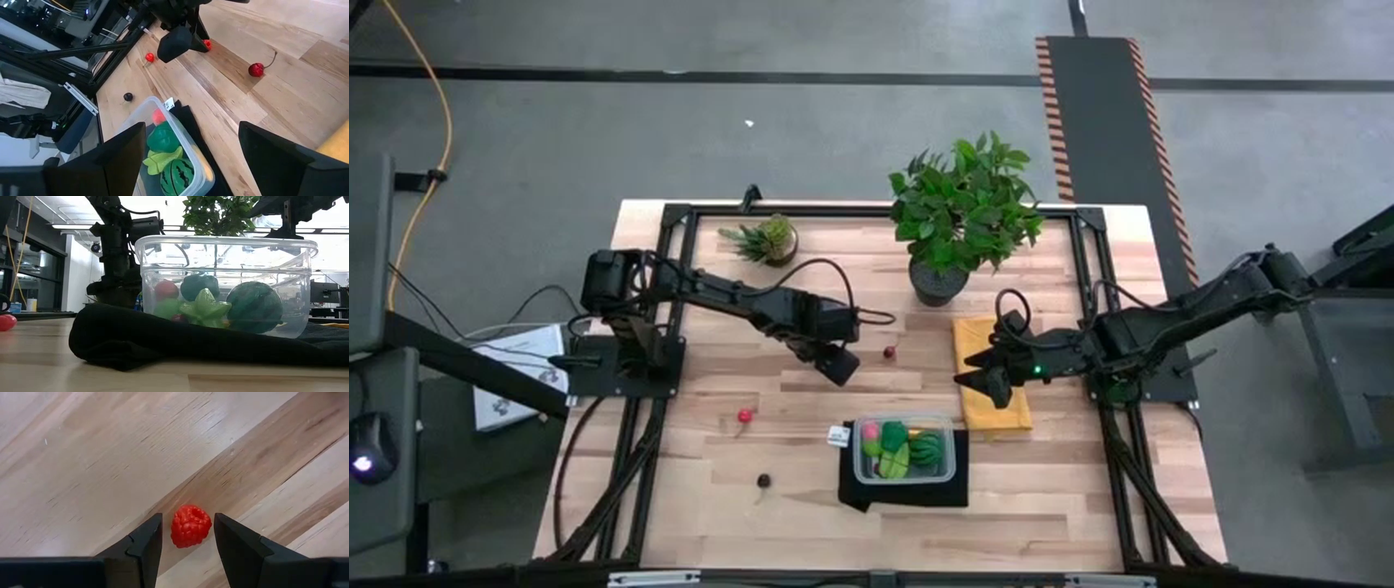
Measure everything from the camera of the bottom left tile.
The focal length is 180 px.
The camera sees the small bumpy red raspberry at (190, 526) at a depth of 10 centimetres.
